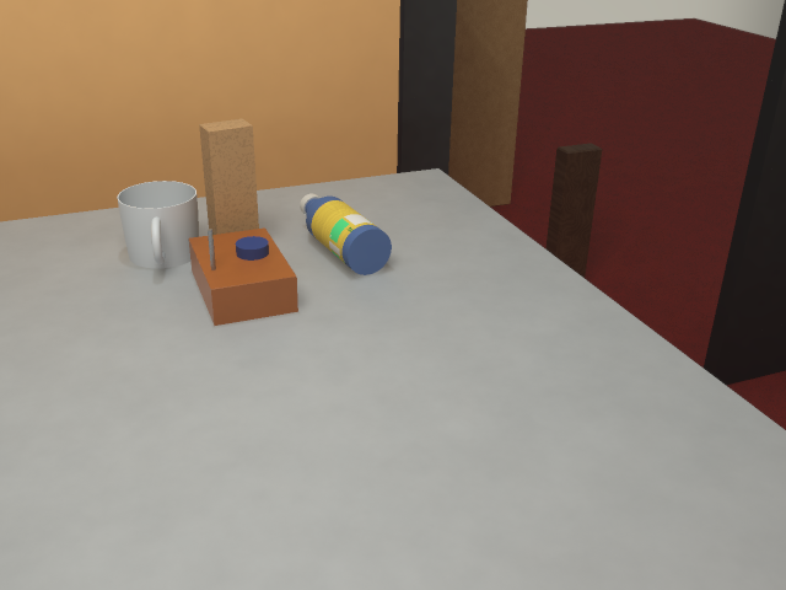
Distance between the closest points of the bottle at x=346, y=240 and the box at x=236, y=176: 6.6 cm
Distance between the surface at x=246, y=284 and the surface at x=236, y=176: 16.7 cm
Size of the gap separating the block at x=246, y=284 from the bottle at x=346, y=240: 6.4 cm
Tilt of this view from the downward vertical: 62°
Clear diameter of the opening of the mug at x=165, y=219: 9.0 cm
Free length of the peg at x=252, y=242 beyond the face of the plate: 1.3 cm
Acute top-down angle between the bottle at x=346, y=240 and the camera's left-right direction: 61°
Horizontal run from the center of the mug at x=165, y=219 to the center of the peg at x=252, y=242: 15.4 cm
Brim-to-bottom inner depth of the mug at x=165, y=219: 7.5 cm
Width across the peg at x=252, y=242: 3.7 cm
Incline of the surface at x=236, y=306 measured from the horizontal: 90°
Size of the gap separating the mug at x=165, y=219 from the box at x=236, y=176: 1.2 cm
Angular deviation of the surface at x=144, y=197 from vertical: 1°
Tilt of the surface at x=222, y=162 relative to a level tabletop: 90°
